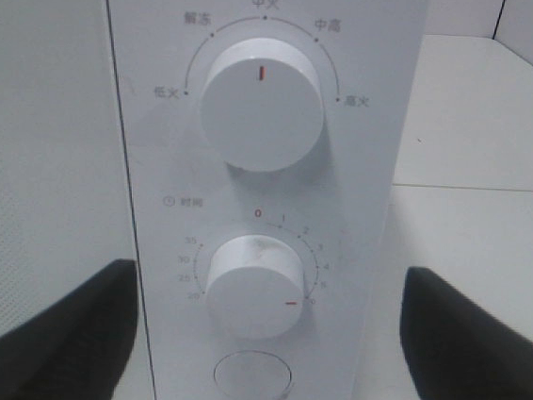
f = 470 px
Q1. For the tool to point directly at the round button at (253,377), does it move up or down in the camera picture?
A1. For the fingers to point right at the round button at (253,377), the wrist-cam view says move down.

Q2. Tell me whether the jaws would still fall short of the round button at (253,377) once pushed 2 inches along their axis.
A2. Yep.

